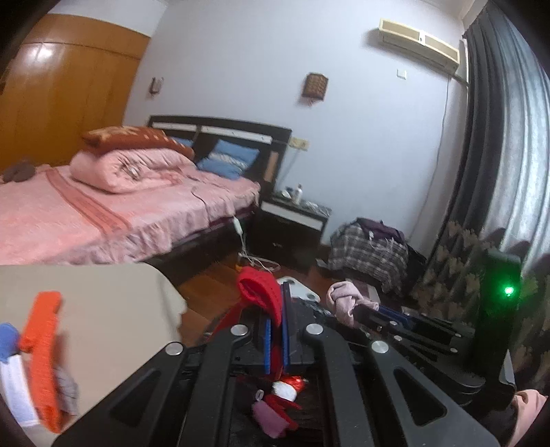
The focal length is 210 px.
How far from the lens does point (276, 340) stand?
3.29 inches

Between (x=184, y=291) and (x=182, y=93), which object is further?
(x=182, y=93)

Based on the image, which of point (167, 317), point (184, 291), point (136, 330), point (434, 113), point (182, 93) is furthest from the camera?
point (182, 93)

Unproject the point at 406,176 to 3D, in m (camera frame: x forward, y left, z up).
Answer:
(1.455, -1.088, 0.476)

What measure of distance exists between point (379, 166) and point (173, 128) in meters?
2.140

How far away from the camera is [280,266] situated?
1546 mm

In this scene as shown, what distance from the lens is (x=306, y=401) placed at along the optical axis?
1.087ft

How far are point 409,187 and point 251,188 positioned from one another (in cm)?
132.1

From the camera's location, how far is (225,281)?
1.238m

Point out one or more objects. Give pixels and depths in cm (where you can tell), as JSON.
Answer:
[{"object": "dark curtain", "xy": [498, 155]}, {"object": "red glove", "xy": [260, 292], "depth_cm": 9.3}, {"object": "orange glove", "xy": [41, 361]}]

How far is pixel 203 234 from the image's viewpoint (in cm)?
115.8

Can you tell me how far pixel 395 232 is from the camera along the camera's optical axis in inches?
54.66

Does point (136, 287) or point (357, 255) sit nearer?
point (136, 287)

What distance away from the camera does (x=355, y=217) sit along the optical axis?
5.495 feet

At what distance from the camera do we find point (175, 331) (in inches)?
12.22

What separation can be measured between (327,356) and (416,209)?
1.871 meters

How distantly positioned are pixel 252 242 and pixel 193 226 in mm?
610

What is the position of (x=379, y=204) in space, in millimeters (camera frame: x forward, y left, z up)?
(1587, -868, 248)
